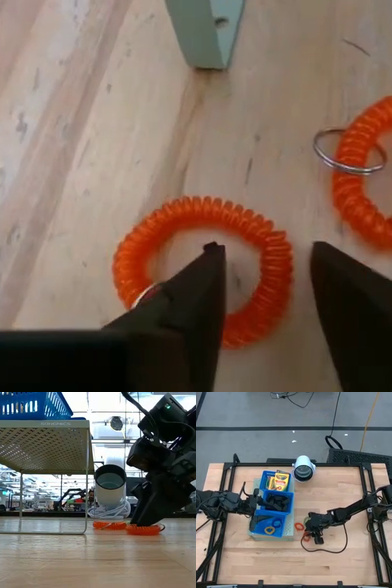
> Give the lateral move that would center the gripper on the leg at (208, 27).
Left by 19 millimetres.
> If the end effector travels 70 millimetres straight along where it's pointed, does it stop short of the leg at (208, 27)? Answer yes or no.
No.
